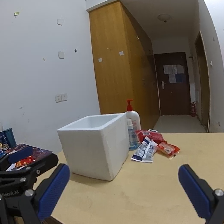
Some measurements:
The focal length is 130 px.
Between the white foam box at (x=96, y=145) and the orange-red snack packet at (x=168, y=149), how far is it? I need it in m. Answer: 0.27 meters
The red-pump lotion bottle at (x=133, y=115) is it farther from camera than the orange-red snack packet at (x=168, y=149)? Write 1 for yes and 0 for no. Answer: 1
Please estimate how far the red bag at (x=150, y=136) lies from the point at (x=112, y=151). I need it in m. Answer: 0.22 meters
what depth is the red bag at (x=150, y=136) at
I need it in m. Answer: 0.50 meters
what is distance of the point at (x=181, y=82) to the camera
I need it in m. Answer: 3.63 meters
